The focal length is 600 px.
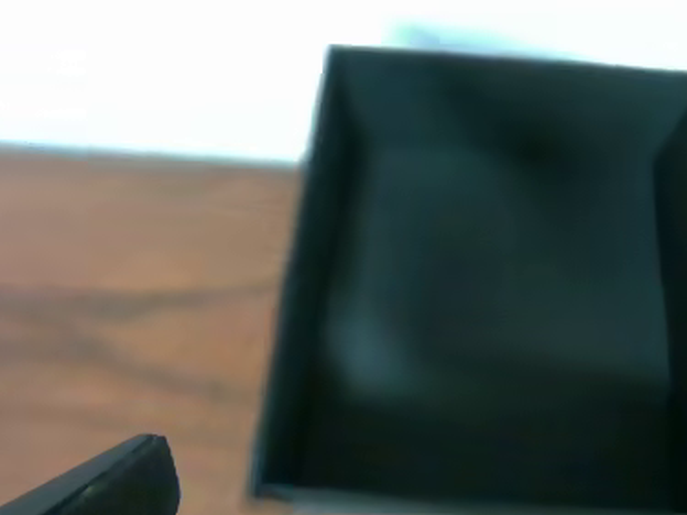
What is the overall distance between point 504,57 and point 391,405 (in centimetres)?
17.4

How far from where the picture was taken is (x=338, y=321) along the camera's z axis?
12.23 inches

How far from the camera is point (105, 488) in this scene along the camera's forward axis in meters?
0.08

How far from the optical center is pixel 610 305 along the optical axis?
29.6 cm

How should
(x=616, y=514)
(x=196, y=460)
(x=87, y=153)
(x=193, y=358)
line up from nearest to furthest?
(x=616, y=514)
(x=196, y=460)
(x=193, y=358)
(x=87, y=153)

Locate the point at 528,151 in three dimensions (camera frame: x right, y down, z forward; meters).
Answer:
(0.103, -0.059, 0.320)

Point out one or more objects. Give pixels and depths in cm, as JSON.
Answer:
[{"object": "open box", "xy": [493, 294], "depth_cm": 30.6}]

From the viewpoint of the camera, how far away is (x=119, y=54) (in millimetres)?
327

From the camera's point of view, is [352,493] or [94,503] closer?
[94,503]

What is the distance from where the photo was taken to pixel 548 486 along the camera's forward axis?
0.864 feet

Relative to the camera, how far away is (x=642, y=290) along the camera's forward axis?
0.974 feet

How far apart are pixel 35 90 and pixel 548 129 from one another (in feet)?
0.93

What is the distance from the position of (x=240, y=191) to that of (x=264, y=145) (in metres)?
0.03

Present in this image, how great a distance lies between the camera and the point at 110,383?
31.2 cm

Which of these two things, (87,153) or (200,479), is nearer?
(200,479)

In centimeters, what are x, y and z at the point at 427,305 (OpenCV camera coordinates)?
(4.5, 2.5, 30.8)

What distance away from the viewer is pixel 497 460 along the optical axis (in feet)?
0.89

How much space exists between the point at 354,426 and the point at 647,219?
19.6cm
